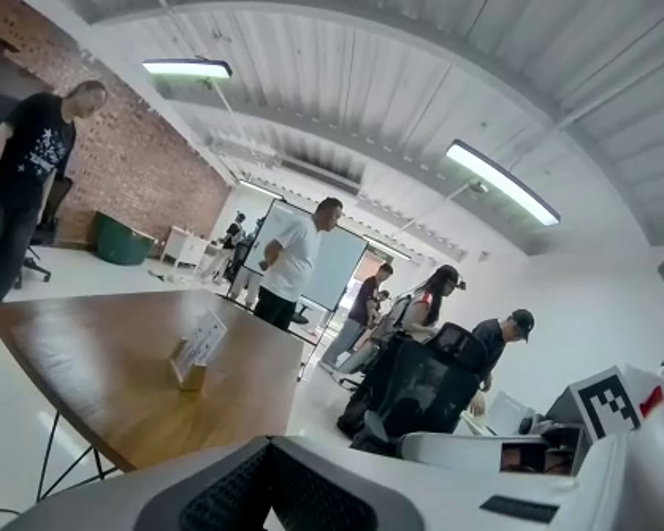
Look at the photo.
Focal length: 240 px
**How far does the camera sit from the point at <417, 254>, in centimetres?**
552 centimetres.

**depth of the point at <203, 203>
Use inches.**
201 inches.

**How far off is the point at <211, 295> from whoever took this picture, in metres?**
1.07 metres.

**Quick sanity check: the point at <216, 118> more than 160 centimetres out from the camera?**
Yes.

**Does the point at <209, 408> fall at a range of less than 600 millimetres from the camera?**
Yes.

